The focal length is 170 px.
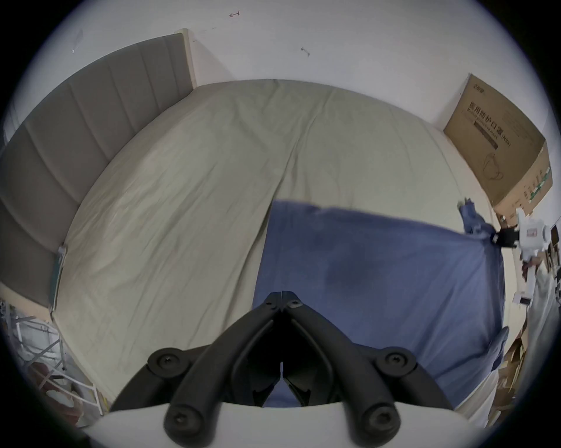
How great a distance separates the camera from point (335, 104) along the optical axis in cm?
45.1

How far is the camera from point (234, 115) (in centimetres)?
38.0

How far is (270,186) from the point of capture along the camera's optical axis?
0.823 ft

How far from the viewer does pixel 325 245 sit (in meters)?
0.206

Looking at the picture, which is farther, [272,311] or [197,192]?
[197,192]

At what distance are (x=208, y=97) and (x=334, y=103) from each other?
46.9 centimetres

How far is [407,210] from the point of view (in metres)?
0.241

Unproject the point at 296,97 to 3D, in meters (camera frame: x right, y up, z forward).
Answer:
(0.056, 0.439, 0.466)

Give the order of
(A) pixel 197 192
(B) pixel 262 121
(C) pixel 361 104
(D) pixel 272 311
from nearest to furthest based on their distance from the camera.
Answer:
(D) pixel 272 311 < (A) pixel 197 192 < (B) pixel 262 121 < (C) pixel 361 104

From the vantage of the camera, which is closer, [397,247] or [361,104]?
[397,247]

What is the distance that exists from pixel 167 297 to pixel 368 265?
0.260 m

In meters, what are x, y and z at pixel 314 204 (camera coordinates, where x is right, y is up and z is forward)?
(0.049, 0.029, 0.237)

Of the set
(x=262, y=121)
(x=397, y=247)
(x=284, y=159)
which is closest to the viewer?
(x=397, y=247)

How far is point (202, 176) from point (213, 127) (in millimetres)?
183

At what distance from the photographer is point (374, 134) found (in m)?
0.365

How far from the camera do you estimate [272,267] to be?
0.190m

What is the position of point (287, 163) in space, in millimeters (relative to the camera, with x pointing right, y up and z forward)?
(11, 106, 278)

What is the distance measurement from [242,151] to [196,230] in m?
0.175

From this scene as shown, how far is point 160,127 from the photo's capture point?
1.256 ft

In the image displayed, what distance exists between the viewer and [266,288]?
17.7 centimetres

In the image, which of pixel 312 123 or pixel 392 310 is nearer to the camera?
pixel 392 310

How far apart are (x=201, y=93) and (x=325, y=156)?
685 mm

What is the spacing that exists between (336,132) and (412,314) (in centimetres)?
39.4
